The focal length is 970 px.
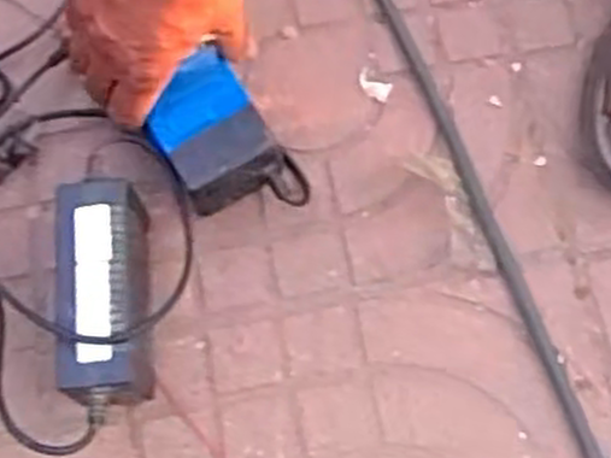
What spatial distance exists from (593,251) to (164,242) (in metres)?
0.283

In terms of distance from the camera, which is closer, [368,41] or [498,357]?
[498,357]

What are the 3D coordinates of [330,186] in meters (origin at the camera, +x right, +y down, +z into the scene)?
(0.017, -0.029, 0.655)

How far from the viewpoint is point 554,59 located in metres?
0.684

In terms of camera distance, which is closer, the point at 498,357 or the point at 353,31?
the point at 498,357

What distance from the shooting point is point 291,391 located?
0.615 metres

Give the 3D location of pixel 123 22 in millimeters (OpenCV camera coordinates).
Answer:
(-104, -118, 549)

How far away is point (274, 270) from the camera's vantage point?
64.0 centimetres

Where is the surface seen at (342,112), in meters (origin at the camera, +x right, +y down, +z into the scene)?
(0.026, -0.081, 0.674)

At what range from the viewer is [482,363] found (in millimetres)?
618

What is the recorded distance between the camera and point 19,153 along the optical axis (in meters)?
0.658

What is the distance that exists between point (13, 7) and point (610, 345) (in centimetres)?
47.7

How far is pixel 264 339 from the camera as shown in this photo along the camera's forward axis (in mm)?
626

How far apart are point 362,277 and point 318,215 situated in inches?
2.04

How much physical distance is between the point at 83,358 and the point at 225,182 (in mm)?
139

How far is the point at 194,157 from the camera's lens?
60.7 centimetres

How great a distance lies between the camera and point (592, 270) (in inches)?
25.04

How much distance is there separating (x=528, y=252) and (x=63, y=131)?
32.6 cm

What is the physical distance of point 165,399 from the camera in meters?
0.613

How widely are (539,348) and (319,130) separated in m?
0.205

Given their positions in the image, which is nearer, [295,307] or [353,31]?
[295,307]
